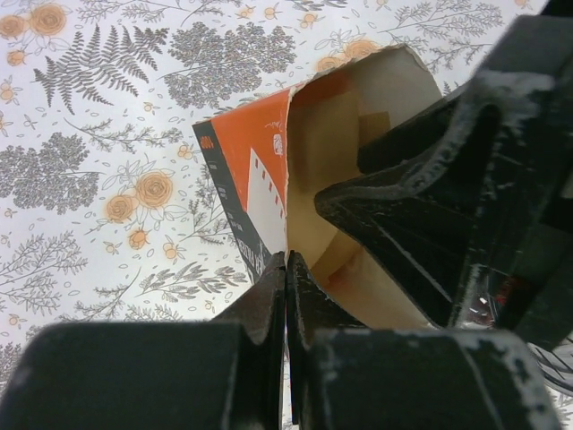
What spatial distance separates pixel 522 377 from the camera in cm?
3.1

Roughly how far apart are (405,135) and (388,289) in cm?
8.4

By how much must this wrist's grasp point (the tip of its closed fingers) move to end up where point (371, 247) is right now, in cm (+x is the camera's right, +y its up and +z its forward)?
(3.6, 0.6, 0.1)

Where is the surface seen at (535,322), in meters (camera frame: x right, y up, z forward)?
(0.074, -0.032, 0.105)

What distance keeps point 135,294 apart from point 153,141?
6.48 inches

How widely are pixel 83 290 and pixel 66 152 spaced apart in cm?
15.0

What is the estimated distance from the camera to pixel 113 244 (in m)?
0.37

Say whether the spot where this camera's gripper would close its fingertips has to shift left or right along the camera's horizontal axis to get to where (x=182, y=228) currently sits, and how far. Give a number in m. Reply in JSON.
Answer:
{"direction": "left", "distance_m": 0.114}

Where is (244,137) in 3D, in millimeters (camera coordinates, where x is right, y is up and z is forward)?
(-22, 37, 164)

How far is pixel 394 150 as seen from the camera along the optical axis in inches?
6.21

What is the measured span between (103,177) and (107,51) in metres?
0.15

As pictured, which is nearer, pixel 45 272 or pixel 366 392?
pixel 366 392

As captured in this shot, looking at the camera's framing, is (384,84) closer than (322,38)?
Yes

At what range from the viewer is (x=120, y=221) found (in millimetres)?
370

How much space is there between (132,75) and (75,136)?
9.2cm

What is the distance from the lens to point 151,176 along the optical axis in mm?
378

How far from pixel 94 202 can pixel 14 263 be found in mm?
101

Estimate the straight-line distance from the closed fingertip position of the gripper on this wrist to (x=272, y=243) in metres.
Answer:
0.02

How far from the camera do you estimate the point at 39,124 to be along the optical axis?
1.250 ft

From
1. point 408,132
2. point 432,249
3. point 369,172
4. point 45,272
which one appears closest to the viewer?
point 432,249

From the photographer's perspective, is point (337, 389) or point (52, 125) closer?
point (337, 389)

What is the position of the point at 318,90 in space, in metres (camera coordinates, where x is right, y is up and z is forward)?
(0.012, 0.057, 0.159)

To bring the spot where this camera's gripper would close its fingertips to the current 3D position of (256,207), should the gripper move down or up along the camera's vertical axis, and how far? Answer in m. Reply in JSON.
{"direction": "up", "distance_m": 0.024}

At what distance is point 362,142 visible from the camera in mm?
178

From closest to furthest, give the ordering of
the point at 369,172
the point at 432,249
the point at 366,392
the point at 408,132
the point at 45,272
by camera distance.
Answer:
the point at 366,392 → the point at 432,249 → the point at 408,132 → the point at 369,172 → the point at 45,272

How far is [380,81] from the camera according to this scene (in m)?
0.15

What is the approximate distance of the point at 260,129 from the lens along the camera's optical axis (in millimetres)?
147
